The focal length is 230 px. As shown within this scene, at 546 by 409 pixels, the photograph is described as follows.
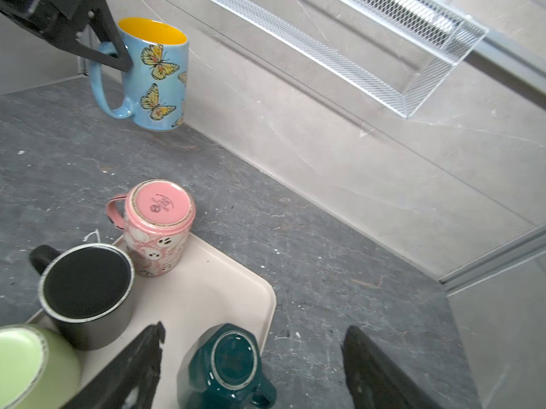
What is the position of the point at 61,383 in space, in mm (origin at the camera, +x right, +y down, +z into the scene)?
(-198, 158, 198)

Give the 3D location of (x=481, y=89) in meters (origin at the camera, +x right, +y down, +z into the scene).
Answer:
(0.384, -0.201, 0.464)

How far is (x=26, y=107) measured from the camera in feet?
1.399

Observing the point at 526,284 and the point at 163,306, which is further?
the point at 526,284

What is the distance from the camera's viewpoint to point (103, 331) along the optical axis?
0.231 m

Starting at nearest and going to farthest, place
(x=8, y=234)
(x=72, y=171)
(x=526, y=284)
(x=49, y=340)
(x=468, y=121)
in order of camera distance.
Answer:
(x=49, y=340)
(x=8, y=234)
(x=72, y=171)
(x=468, y=121)
(x=526, y=284)

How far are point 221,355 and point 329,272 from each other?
0.341 m

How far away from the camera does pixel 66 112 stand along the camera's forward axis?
1.522 ft

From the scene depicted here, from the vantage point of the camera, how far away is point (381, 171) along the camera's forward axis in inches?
23.42

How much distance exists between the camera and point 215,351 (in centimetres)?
21.9

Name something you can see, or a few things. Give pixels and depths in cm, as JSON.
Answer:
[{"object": "faceted teal mug", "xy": [224, 365], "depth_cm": 21.5}, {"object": "glazed blue butterfly mug", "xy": [157, 75], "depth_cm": 27.6}]

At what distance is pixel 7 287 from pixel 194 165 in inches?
14.20

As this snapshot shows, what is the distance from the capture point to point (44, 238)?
0.304 m

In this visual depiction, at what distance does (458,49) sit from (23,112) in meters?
0.776

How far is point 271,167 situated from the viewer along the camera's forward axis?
66.6 cm

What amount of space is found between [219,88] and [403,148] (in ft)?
1.521

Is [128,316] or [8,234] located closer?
[128,316]

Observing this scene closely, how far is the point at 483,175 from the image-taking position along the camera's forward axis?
543 mm
